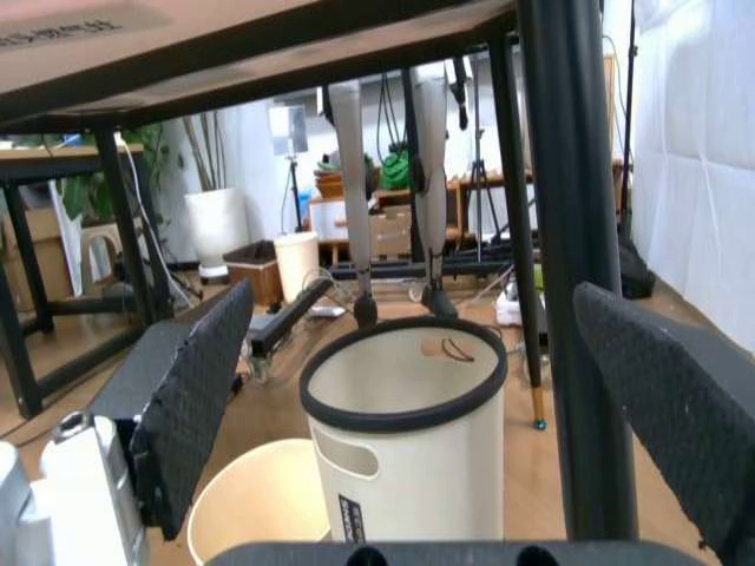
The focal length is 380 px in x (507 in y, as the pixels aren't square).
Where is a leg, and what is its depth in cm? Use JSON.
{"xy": [559, 32], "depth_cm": 21.7}
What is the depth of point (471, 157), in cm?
233.5
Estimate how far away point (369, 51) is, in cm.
81.5
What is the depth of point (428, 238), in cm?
173.5
